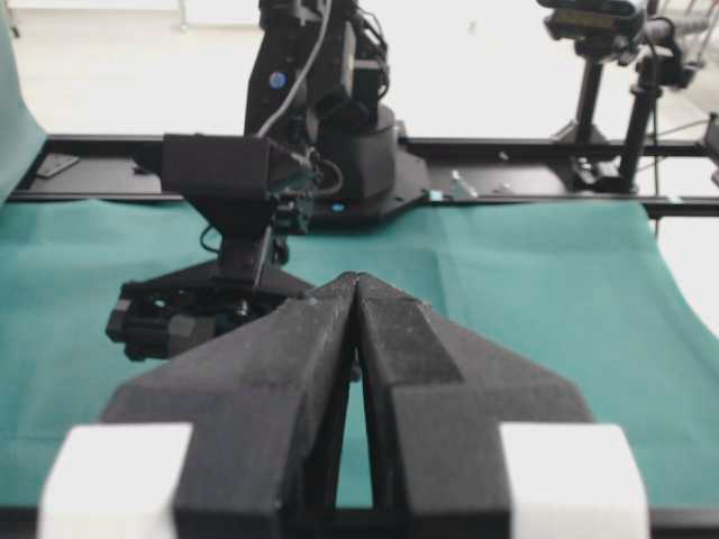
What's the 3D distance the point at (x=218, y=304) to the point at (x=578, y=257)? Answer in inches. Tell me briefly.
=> Estimated: 14.5 in.
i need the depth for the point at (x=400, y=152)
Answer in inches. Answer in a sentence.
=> The point at (x=400, y=152) sits about 30.8 in away.
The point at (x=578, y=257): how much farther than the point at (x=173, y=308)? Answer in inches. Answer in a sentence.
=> That's about 9.7 in.
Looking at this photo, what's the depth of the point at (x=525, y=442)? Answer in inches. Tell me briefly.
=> 2.2 in or so.
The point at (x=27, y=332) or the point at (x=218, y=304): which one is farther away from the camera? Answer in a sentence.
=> The point at (x=27, y=332) is further.
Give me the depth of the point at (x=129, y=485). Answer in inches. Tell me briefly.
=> Roughly 2.0 in.
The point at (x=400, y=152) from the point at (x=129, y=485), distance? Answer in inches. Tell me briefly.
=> 29.4 in
